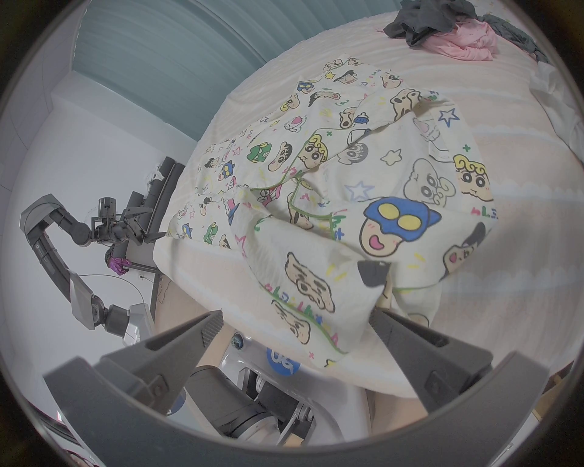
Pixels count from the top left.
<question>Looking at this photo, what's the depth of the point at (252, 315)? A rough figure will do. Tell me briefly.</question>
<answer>Maybe 18 centimetres.</answer>
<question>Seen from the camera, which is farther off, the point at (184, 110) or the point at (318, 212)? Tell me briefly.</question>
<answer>My answer is the point at (184, 110).</answer>
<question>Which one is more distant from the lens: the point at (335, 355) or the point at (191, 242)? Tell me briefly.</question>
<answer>The point at (191, 242), I'd say.</answer>
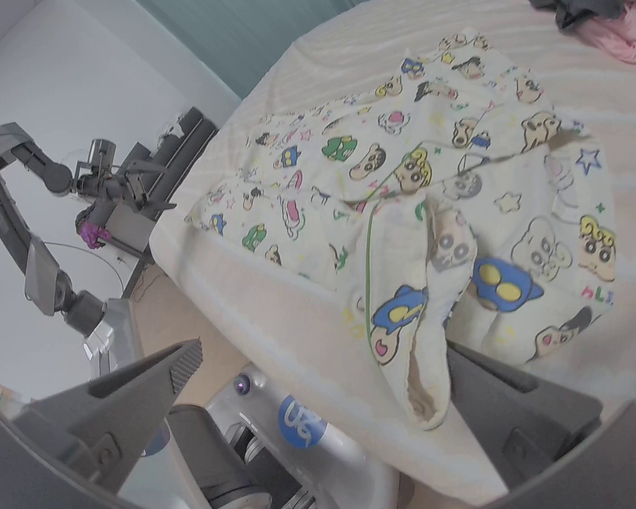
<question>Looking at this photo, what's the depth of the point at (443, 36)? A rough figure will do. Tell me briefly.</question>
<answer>Maybe 29 centimetres.</answer>
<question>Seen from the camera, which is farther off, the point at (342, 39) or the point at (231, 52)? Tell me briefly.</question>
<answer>My answer is the point at (231, 52).</answer>
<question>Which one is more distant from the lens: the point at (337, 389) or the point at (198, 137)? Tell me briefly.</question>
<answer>The point at (198, 137), I'd say.</answer>
